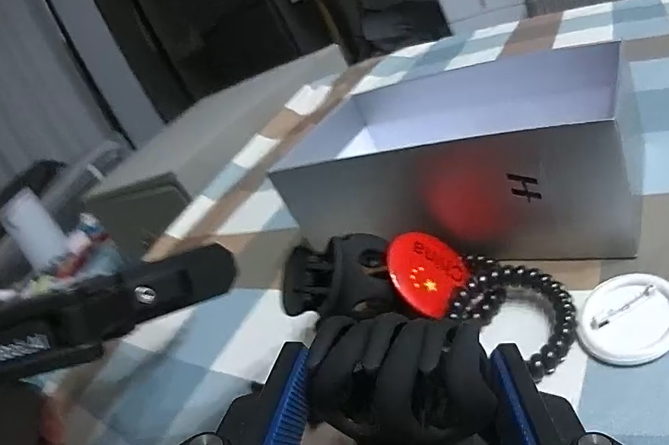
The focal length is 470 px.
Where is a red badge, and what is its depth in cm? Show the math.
Position in the image: (426, 276)
Opposite edges: (387, 248), (455, 294)
Size in the image = sqrt((455 - 387)^2 + (294 - 248)^2) = 82 px
Real size: about 3.4 cm
Distance = focal length * real size / size in the image = 470 * 3.4 / 82 = 19.5 cm
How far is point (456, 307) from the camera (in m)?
0.18
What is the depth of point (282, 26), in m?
1.90
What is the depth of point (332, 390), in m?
0.11
